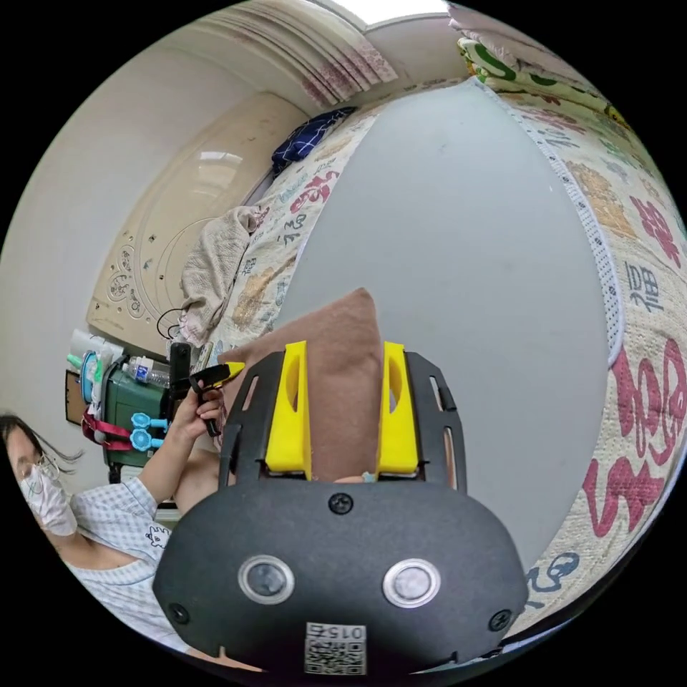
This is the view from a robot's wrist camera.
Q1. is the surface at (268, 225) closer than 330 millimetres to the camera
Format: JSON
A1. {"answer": false}

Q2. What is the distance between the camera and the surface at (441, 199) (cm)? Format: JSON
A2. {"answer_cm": 23.4}

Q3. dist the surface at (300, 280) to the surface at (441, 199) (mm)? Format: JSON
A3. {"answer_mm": 295}

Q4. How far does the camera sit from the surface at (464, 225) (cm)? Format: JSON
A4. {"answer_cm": 20.1}

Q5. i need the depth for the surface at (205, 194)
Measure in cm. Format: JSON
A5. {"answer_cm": 88.7}

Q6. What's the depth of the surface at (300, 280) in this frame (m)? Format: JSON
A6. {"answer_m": 0.393}

